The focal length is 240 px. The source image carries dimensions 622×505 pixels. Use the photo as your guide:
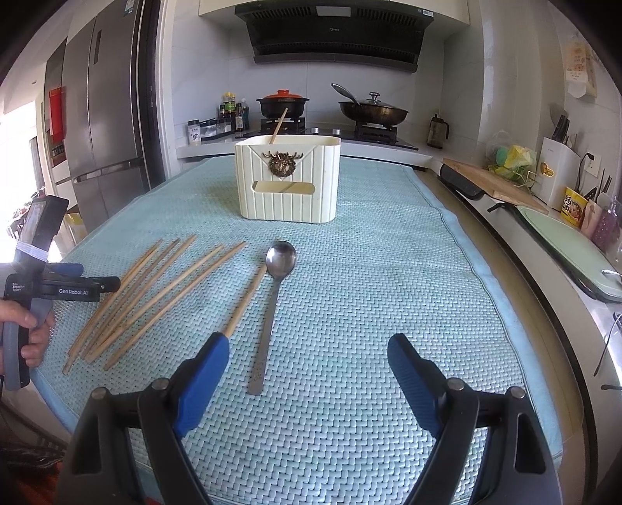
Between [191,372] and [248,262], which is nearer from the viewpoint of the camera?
[191,372]

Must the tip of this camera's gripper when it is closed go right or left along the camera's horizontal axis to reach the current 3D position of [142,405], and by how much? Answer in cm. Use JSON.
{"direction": "left", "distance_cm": 5.3}

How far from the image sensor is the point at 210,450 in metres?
0.119

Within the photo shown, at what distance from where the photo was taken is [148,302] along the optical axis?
0.721 feet

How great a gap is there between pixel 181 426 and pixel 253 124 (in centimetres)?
152.0

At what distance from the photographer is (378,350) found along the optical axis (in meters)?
0.192

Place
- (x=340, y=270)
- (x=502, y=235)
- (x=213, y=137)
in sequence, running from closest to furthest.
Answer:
(x=340, y=270) → (x=502, y=235) → (x=213, y=137)

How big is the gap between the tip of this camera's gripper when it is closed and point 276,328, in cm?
8.9

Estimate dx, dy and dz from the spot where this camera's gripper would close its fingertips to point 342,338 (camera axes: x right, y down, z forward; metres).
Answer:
(0.030, 0.026, 0.075)

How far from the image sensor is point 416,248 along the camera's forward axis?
327 mm

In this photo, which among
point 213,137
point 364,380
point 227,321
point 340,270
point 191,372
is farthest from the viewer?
point 213,137

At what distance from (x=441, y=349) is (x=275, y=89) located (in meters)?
1.463

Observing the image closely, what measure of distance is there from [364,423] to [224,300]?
0.176 meters

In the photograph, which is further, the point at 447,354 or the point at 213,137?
the point at 213,137

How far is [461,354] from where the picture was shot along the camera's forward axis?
18.2 cm

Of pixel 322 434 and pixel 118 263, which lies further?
pixel 118 263

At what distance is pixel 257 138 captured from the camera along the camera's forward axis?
390mm

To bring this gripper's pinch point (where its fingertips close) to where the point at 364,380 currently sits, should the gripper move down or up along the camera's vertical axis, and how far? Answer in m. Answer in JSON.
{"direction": "down", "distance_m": 0.052}

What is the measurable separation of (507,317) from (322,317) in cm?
23.2

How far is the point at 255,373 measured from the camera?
0.568ft

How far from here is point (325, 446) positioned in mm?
128

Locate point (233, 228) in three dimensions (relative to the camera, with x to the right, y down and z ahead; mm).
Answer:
(-117, -63, 362)

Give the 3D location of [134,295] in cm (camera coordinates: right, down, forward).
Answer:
(-20.7, 3.3, 23.1)

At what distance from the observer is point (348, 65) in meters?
0.945

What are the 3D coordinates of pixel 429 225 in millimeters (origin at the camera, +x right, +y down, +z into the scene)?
(221, -77, 388)

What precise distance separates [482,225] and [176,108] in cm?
115.3
